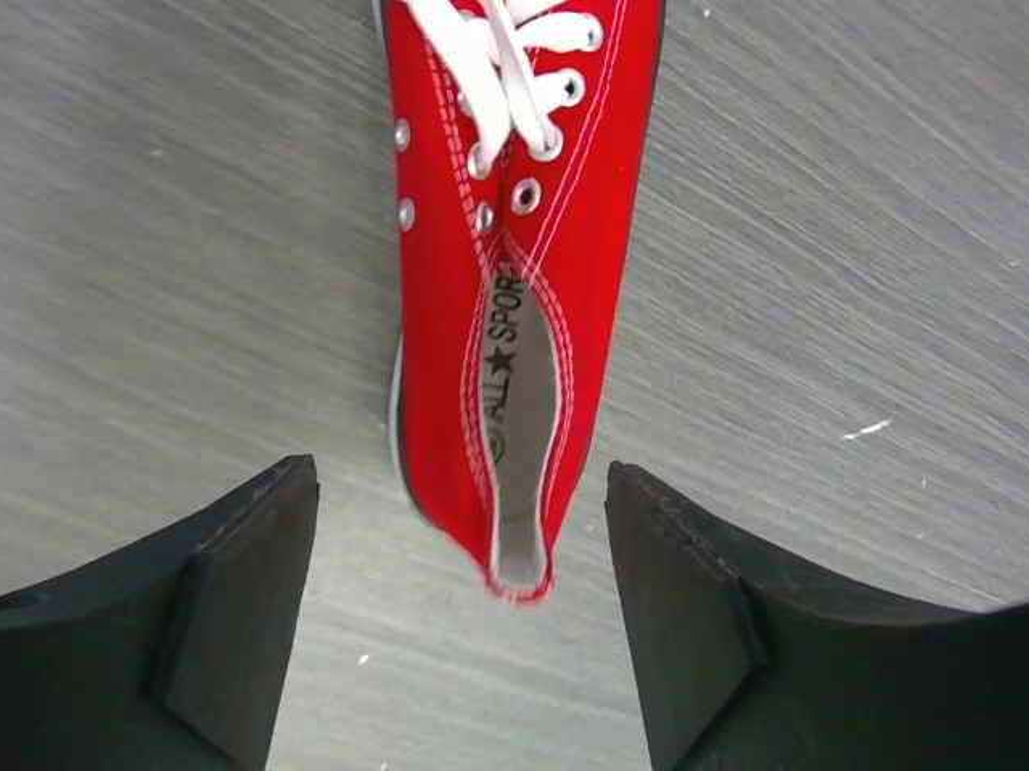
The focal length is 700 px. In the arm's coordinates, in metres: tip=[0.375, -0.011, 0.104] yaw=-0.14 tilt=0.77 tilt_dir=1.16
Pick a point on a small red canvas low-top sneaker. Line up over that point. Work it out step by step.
Small red canvas low-top sneaker: at (520, 73)
Spot straight below the gripper: (414, 430)
Gap right in the picture ≈ 0.021 m
Gap up in the picture ≈ 0.090 m
Picture right, in the arm's axes = (cos(yaw), sin(yaw)) = (cos(-0.14), sin(-0.14)) = (0.990, -0.140)
Picture up, in the arm's axes = (-sin(yaw), cos(yaw)) = (0.140, 0.990)
Move = gap right × picture right + gap up × picture up = 0.021 × (0.990, -0.140) + 0.090 × (0.140, 0.990) = (0.033, 0.086) m
New position = tip + move = (0.375, -0.011) + (0.033, 0.086) = (0.408, 0.075) m
Length of the move = √(0.033² + 0.086²) = 0.092 m
Lined up to begin with (within 0.02 m)? 0.092 ≥ 0.02, so no
